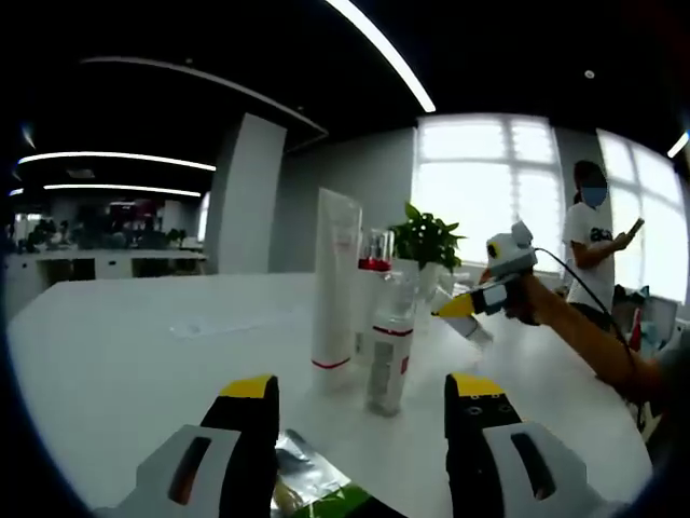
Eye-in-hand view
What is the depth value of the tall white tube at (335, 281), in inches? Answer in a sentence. The tall white tube at (335, 281) sits 7.7 in from the camera.
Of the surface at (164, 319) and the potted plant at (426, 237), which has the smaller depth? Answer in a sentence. Between the surface at (164, 319) and the potted plant at (426, 237), the one more in the foreground is the surface at (164, 319).
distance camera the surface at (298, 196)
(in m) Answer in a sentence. Seen from the camera, the surface at (298, 196) lies at a depth of 3.444 m.
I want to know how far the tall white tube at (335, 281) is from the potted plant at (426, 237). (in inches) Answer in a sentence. A straight line from the tall white tube at (335, 281) to the potted plant at (426, 237) would be 30.8 in long.
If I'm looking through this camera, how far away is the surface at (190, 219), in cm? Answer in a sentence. The surface at (190, 219) lies at roughly 394.5 cm from the camera.
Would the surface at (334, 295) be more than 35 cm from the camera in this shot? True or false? false
